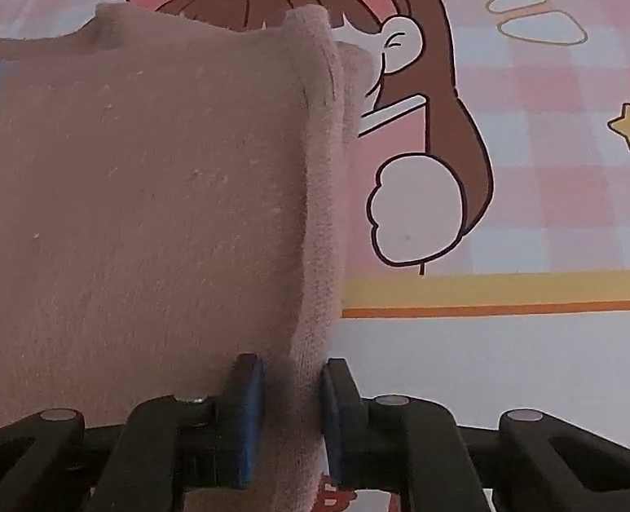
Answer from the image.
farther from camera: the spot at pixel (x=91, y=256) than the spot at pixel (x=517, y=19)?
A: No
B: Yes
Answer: A
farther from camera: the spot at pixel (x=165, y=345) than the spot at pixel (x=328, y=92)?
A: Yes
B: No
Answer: B
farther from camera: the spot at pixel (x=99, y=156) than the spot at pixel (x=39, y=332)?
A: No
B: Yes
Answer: B
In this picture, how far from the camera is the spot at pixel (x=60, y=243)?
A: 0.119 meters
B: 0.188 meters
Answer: B
